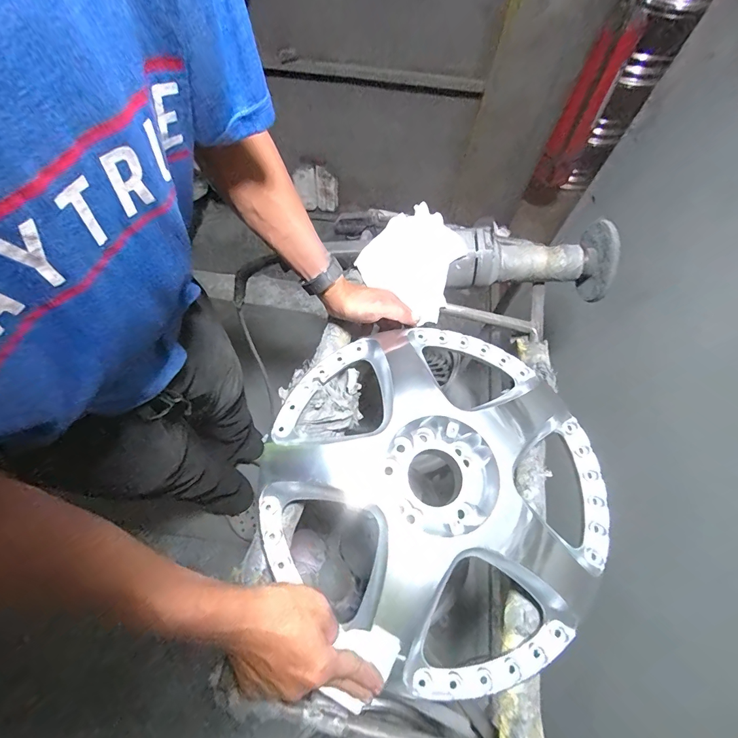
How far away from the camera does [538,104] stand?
46.10 inches

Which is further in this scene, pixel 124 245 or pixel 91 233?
pixel 124 245

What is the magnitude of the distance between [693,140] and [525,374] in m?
0.588

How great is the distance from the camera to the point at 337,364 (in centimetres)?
53.8

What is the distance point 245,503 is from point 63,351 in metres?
0.887

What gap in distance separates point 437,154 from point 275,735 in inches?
72.44

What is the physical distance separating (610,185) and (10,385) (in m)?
1.068

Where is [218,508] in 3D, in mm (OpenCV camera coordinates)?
(-427, 395, 1034)

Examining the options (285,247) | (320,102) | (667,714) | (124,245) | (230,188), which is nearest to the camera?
(124,245)

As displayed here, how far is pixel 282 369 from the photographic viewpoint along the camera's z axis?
53.07 inches

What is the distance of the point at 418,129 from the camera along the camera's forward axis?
1.346 meters

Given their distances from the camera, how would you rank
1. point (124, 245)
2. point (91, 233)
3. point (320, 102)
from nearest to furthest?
point (91, 233)
point (124, 245)
point (320, 102)

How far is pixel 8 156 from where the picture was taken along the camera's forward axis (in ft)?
0.589

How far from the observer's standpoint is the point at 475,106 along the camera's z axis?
123.3 centimetres

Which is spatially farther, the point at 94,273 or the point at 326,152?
the point at 326,152

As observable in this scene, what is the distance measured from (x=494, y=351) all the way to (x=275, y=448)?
34.7 centimetres

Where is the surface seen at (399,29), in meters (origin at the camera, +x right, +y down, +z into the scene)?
(0.085, -0.950, 1.018)

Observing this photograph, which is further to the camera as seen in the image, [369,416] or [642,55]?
[642,55]

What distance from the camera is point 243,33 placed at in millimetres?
274

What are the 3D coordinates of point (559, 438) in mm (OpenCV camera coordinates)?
(267, 98, 510)

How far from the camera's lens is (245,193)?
0.419 metres

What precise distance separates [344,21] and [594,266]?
102.4 centimetres

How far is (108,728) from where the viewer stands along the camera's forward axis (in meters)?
0.992
